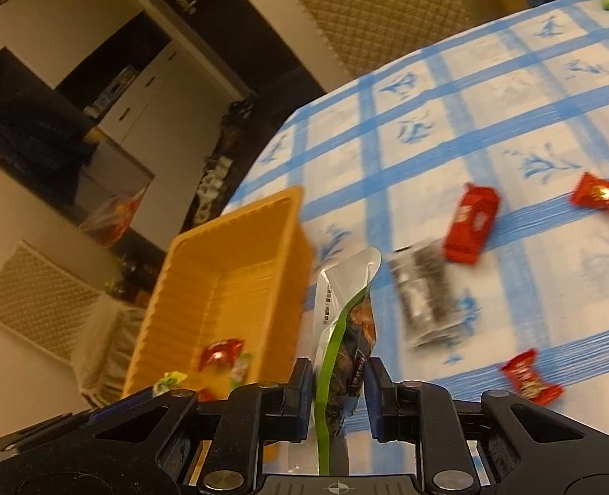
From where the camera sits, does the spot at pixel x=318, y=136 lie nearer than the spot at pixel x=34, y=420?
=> yes
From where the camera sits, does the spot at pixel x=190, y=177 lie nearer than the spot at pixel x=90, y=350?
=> no
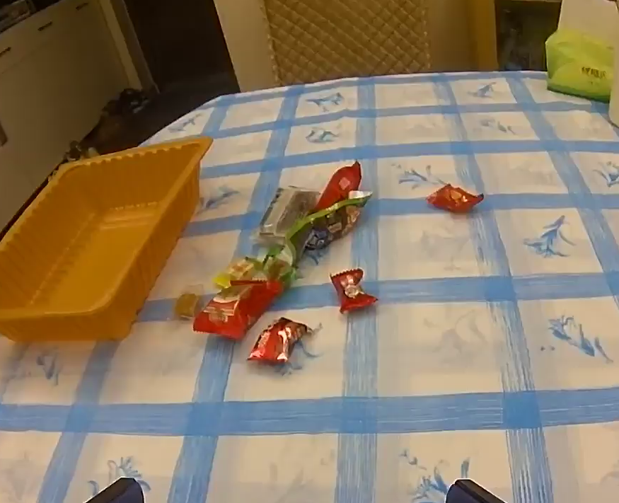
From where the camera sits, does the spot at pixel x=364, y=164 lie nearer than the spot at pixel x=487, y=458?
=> no
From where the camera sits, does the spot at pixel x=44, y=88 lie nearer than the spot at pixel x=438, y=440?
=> no
